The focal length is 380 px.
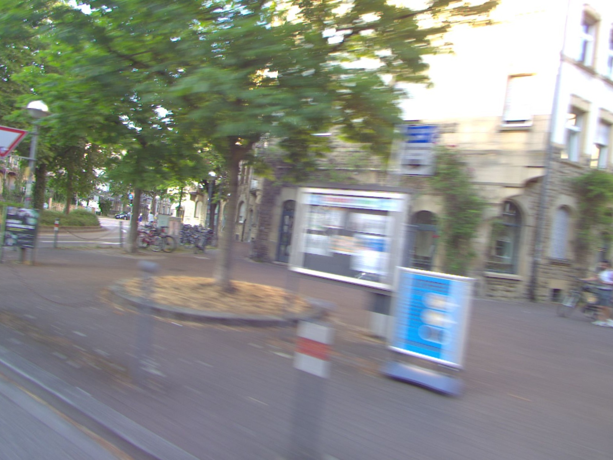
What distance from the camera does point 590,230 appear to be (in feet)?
50.4

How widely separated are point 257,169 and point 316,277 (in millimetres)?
4567

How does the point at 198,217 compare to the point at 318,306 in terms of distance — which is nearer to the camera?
the point at 318,306

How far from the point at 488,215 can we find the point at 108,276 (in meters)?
11.3

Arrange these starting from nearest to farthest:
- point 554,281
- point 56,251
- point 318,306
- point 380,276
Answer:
point 380,276, point 318,306, point 56,251, point 554,281

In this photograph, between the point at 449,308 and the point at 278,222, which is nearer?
the point at 449,308

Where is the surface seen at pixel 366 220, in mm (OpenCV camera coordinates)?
(706, -110, 4526)

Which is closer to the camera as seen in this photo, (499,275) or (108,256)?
(108,256)

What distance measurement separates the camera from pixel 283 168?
16.2 m

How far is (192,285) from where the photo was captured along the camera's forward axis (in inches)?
281

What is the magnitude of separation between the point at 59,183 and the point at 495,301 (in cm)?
3180

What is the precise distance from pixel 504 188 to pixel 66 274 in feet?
40.8

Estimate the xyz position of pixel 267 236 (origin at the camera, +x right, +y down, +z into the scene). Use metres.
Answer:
(-1.71, 0.29, 16.51)

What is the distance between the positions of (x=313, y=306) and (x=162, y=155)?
7.33 m

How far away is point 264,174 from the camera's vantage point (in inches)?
355

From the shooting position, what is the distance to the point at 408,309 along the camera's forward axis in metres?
4.22

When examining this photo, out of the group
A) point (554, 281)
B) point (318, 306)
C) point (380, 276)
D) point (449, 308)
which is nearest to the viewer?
point (449, 308)

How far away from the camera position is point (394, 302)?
13.9 feet

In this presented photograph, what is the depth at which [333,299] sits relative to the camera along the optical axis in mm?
9052

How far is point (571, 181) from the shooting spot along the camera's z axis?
14741mm

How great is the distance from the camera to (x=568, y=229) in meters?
15.4

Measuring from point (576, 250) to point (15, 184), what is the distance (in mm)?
74416

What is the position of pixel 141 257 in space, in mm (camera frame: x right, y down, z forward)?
(-5531, 894, 12575)
